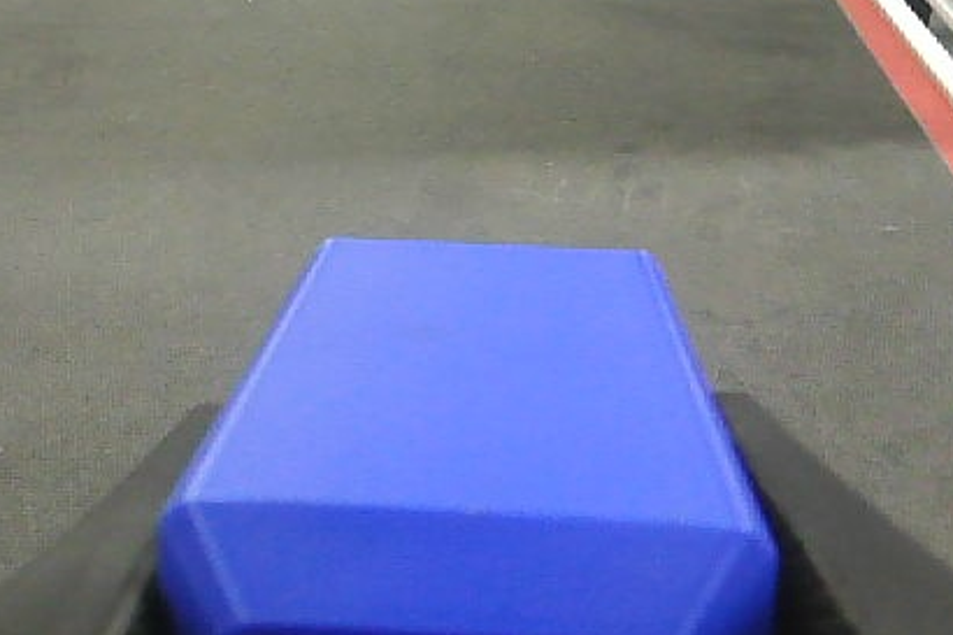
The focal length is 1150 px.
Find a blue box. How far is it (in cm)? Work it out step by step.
Pixel: (470, 550)
Opposite edges: (163, 516), (765, 516)
Apparent size = 765 − 163 = 602 px
Physical size ≈ 4.6 cm
Depth = focal length × physical size / apparent size = 1150 × 4.6 / 602 = 8.8 cm
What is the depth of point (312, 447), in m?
0.09
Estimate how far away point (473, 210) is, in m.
0.63
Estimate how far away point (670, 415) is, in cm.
9.9
